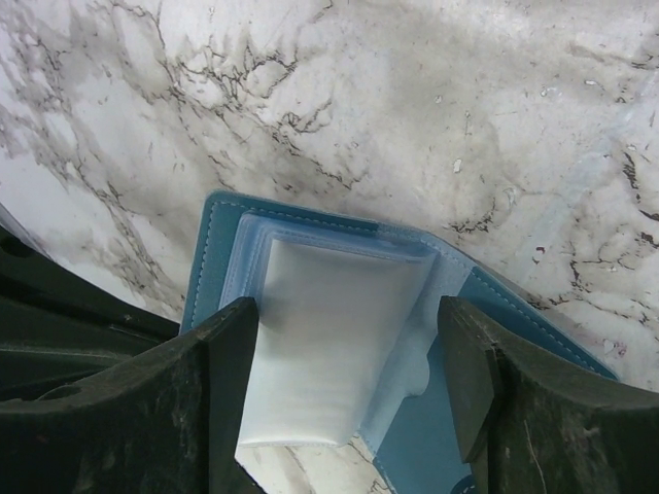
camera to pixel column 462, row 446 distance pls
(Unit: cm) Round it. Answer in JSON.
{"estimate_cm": 12}
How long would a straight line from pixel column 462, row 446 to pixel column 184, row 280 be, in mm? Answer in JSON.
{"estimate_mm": 194}
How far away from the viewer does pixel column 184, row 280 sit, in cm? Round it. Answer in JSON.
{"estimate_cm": 27}
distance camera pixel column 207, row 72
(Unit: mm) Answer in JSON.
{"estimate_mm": 218}
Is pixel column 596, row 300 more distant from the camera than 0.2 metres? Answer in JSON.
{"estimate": false}
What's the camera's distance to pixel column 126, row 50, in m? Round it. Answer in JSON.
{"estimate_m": 0.25}
